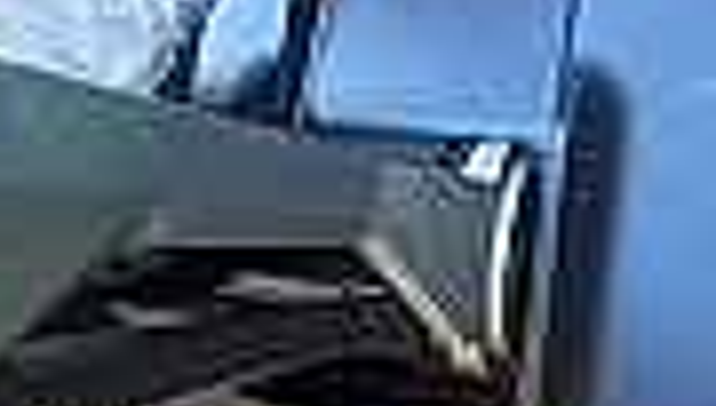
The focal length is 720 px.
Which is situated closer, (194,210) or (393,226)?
(194,210)

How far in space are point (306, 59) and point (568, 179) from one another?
0.689 ft

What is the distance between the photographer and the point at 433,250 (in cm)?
28.6

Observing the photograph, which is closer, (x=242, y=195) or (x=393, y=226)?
(x=242, y=195)

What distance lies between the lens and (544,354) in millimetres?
358

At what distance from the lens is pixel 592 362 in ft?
1.179

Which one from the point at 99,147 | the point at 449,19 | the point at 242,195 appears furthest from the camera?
the point at 449,19

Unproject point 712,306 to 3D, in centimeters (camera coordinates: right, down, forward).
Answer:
(17.8, 5.2, 34.1)

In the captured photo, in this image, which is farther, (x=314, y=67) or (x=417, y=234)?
(x=314, y=67)

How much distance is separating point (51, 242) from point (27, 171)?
14 millimetres

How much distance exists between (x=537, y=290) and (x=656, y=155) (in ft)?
0.313

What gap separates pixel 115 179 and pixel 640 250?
0.936 feet

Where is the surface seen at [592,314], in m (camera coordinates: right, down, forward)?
(0.123, 0.058, 0.362)

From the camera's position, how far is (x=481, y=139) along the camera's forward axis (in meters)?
0.346

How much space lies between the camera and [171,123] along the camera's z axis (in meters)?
0.165

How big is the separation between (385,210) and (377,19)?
25.2 cm

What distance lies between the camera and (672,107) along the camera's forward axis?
0.363 m

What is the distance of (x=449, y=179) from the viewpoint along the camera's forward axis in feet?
0.963

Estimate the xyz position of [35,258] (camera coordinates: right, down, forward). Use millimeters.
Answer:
(-57, 10, 134)

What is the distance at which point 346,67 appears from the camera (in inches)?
19.19

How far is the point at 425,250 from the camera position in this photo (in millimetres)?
282

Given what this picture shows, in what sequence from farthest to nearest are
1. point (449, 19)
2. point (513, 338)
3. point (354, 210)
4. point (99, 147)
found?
point (449, 19), point (513, 338), point (354, 210), point (99, 147)

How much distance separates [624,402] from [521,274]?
0.090 meters
